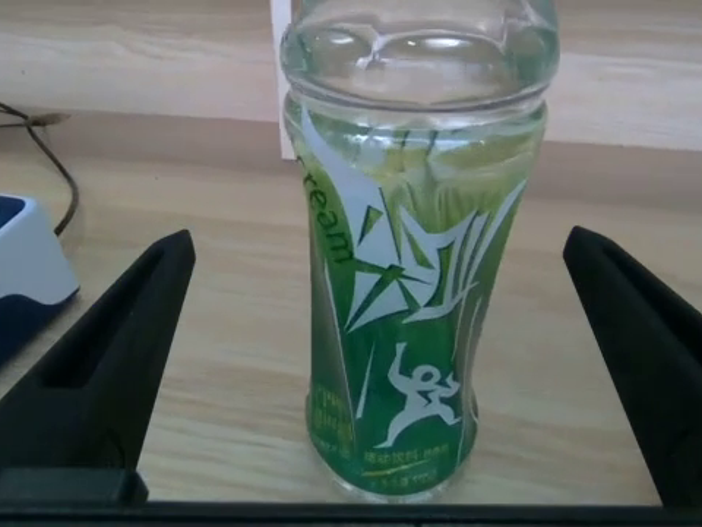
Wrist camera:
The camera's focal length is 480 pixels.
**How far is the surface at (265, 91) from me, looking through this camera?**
53.3 cm

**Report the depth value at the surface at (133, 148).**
49.8 cm

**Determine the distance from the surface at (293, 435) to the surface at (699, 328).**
17.4 cm

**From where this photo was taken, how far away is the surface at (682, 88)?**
43.6 cm

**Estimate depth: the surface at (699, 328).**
8.8 cm

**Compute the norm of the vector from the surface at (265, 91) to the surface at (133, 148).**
15.4 cm

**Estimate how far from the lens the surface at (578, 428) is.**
22.1 cm

